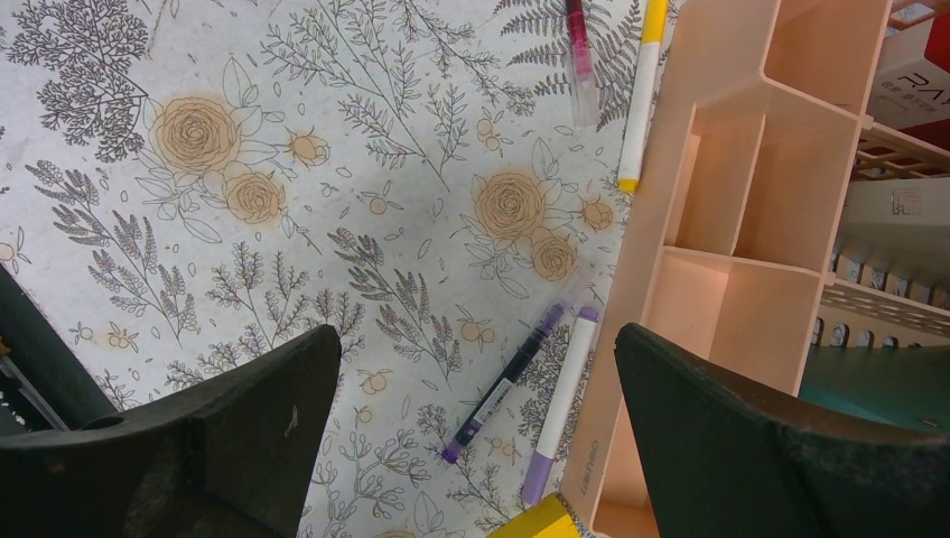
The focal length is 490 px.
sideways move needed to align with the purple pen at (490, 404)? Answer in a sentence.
Laterally, the purple pen at (490, 404) lies away from the gripper tips by 0.7 cm right.
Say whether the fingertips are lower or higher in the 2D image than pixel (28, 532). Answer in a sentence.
The fingertips are higher in the 2D image.
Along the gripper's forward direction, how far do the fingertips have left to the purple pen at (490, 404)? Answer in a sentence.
In the pointing direction, the distance still to close between the jaws and the purple pen at (490, 404) is 4.1 cm.
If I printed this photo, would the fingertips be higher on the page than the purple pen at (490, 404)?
Yes.
